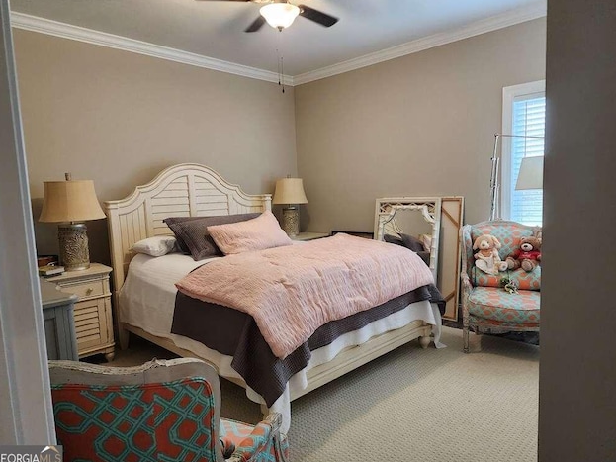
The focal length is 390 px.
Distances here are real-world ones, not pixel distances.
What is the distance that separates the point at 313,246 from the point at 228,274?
87 centimetres

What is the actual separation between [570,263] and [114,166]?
3606mm

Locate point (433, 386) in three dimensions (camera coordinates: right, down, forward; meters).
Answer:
(0.81, 1.00, 2.50)

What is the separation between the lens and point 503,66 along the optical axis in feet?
10.9

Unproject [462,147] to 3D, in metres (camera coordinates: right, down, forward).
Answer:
(1.44, -0.78, 3.63)

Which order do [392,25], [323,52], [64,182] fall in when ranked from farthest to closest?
[323,52], [392,25], [64,182]

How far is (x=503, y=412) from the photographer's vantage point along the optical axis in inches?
85.8

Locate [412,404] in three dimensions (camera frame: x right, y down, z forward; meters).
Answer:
(0.62, 1.02, 2.30)

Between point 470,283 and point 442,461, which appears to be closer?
point 442,461

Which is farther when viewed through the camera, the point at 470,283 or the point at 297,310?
the point at 470,283

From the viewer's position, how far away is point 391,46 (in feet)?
12.7

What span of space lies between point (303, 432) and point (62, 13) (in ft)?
11.1

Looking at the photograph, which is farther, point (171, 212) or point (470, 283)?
point (171, 212)

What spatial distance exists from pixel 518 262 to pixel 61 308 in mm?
3105

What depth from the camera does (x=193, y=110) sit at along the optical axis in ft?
13.1

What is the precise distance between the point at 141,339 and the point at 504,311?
2.98m

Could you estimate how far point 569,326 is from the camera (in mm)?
711

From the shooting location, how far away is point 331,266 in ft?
7.84

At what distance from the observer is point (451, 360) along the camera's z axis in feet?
9.37

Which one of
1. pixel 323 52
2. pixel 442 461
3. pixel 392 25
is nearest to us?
pixel 442 461

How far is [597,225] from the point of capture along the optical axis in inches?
26.2

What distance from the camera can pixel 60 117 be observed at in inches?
125

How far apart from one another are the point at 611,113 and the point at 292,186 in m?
3.91
